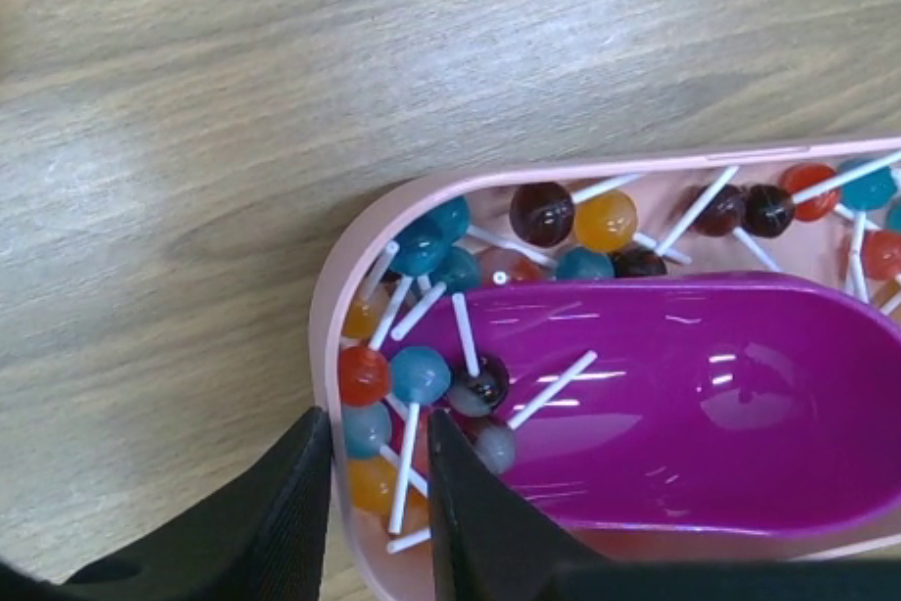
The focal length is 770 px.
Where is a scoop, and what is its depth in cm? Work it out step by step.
Pixel: (749, 402)
Opposite edges: (749, 275), (749, 533)
Size in the image = 533 - 275 = 258 px
True size: about 5.9 cm
Distance from the camera = focal length * true size / size in the image = 770 * 5.9 / 258 = 17.6 cm
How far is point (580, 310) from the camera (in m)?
0.181
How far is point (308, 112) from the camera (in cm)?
17.7
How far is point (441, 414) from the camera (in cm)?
14.0
